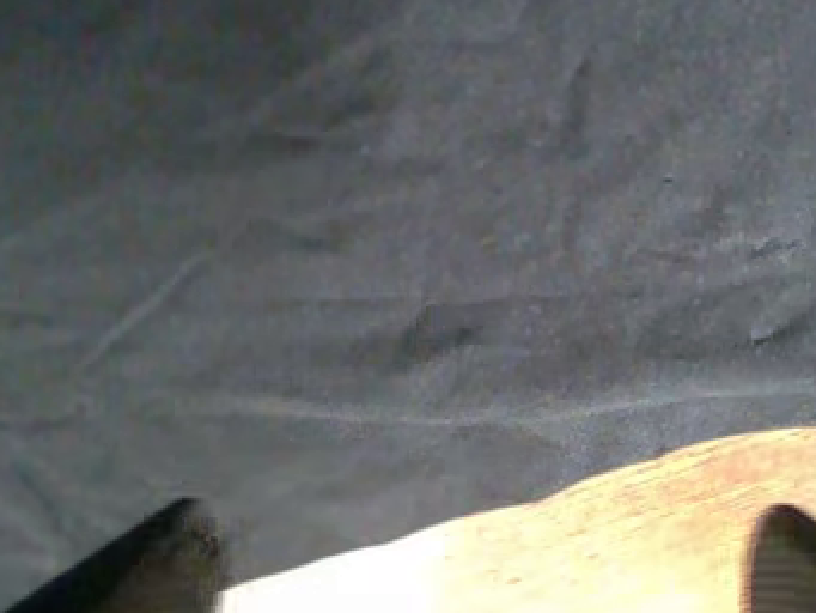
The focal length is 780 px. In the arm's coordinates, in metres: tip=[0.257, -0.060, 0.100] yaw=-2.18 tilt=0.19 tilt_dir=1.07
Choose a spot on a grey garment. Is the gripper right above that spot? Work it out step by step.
Grey garment: at (348, 178)
Spot straight below the gripper: (565, 207)
Error right in the picture ≈ -0.056 m
Error up in the picture ≈ 0.004 m
Picture right, in the arm's axes = (cos(yaw), sin(yaw)) = (cos(-2.18), sin(-2.18)) = (-0.572, -0.820)
Picture up, in the arm's axes = (-sin(yaw), cos(yaw)) = (0.820, -0.572)
Move = error right · picture right + error up · picture up = -0.056 · (-0.572, -0.820) + 0.004 · (0.820, -0.572) = (0.035, 0.044) m
Target = tip + move = (0.257, -0.060) + (0.035, 0.044) = (0.292, -0.016) m
Distance to move = √(0.035² + 0.044²) = 0.056 m
Lined up (within 0.02 m)? 0.056 ≥ 0.02, so no
